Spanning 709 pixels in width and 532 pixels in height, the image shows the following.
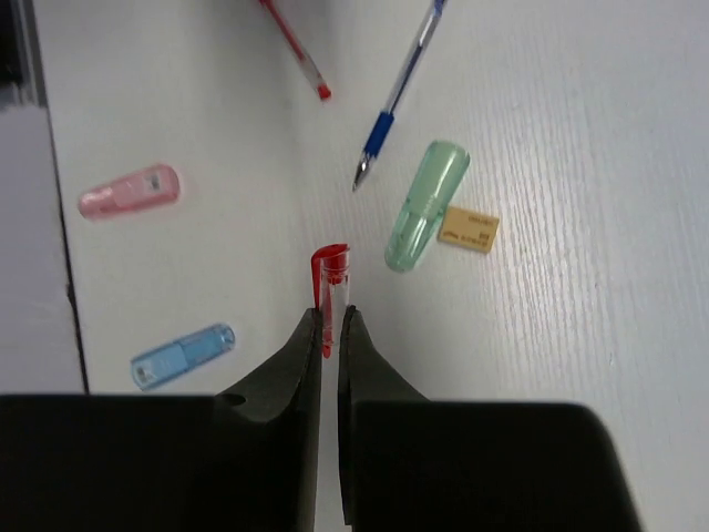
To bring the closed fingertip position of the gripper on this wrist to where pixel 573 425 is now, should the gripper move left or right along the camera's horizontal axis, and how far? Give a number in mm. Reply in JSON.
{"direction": "right", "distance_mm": 23}

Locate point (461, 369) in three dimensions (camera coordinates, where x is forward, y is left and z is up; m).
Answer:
(0.279, -0.069, -0.063)

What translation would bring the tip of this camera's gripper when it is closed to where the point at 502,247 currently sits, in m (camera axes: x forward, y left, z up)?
(0.123, -0.099, 0.032)

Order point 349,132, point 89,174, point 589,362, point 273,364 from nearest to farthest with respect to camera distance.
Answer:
point 273,364 < point 589,362 < point 349,132 < point 89,174

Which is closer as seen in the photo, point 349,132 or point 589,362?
point 589,362

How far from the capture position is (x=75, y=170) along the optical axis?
344 mm

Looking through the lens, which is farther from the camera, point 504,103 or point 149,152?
point 149,152

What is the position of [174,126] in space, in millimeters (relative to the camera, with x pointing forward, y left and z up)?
(323, 135, 109)

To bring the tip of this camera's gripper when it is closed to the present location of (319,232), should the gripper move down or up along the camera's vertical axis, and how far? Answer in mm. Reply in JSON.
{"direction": "up", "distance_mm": 44}

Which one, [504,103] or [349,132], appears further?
[349,132]

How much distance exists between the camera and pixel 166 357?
1.034 ft

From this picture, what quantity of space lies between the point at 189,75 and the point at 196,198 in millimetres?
92

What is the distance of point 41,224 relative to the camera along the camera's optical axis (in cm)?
35.0

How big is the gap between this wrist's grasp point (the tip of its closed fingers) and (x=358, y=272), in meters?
0.145

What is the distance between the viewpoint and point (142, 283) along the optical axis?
33.2 centimetres

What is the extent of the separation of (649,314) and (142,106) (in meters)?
0.377

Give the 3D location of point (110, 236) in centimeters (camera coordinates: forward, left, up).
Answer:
(33.8, 19.2, 2.8)

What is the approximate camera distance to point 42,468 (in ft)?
0.101

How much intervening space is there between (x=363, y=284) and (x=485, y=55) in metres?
0.165

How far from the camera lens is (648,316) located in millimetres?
254

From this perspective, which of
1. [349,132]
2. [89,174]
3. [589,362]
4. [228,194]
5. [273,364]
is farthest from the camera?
[89,174]

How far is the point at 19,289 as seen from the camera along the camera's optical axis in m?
0.357

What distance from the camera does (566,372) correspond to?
0.265 metres

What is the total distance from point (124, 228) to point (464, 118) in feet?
0.866

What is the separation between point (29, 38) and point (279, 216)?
0.267 metres

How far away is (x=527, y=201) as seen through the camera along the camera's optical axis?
0.268m

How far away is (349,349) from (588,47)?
26.0cm
